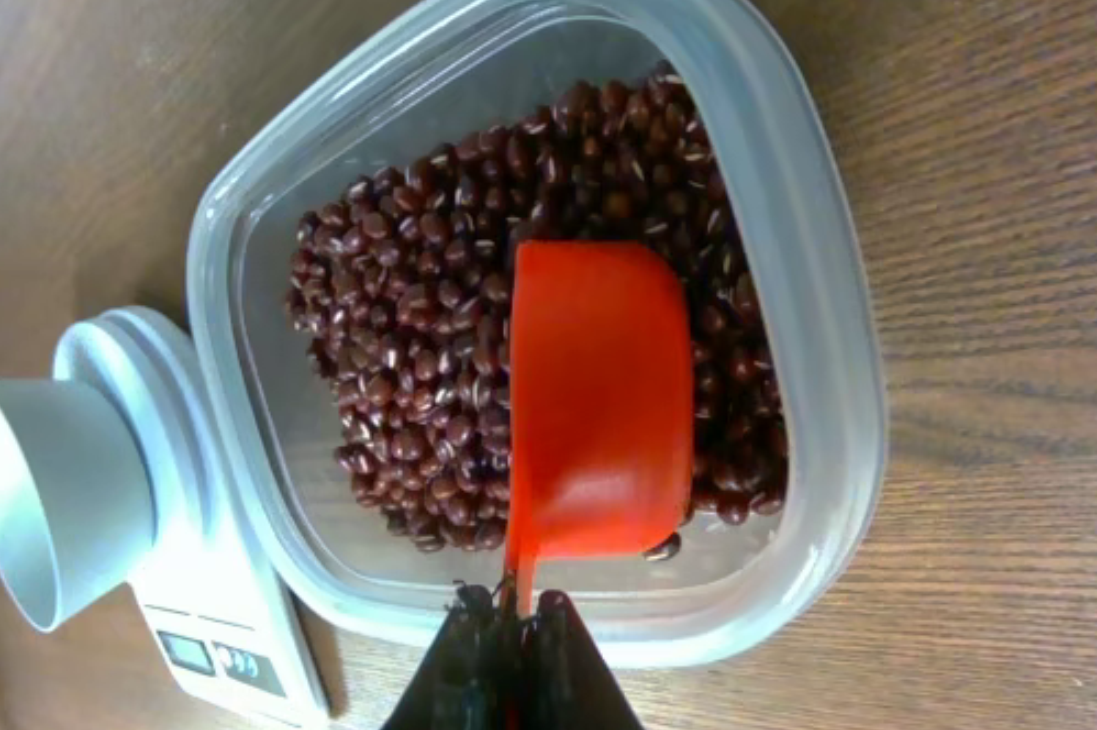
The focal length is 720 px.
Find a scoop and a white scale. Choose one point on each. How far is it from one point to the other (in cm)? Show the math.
Scoop: at (603, 363), depth ≈ 10.9 cm
White scale: at (216, 599), depth ≈ 34.4 cm
Difference in the image plane ≈ 19.8 cm
Depth difference = 34.4 - 10.9 = 23.5 cm
Straight-line distance = sqrt(difference in the image plane^2 + depth difference^2) = sqrt(19.8^2 + 23.5^2) = 30.7 cm
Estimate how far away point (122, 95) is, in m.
0.351
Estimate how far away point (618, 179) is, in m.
0.141
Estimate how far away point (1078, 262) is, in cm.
12.9
